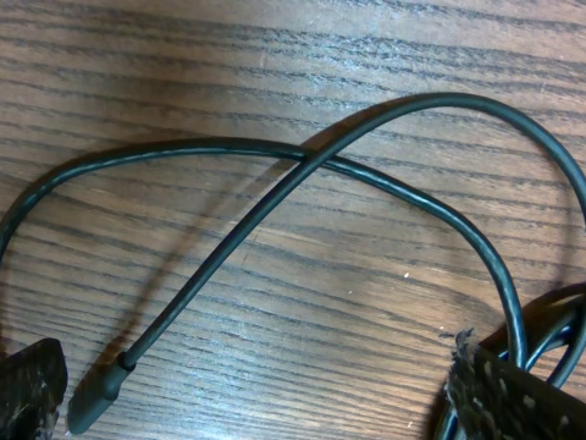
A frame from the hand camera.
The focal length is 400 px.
Need to know how much deeper pixel (476, 286) is than pixel (330, 31). Report lengths in mm. -> 33 mm
Which object lies further away from the lens, pixel (111, 367) or pixel (361, 405)? -> Pixel (361, 405)
Depth to pixel (372, 402), please. Report lengths in mm. -> 150 mm
Give me the depth of pixel (32, 108). Report lengths in mm. -> 101 mm
does pixel (435, 193) sit further than 210 mm away from the lens -> Nope
If you measured straight from pixel (32, 108) to pixel (435, 193) with a ruler, what would you get, in mm? -> 119 mm
